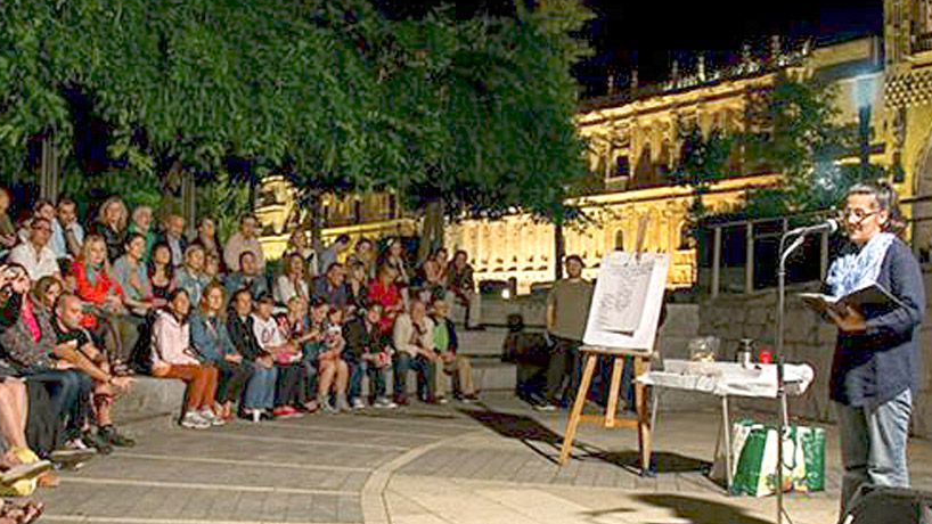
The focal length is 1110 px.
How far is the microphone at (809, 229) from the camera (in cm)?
608.6
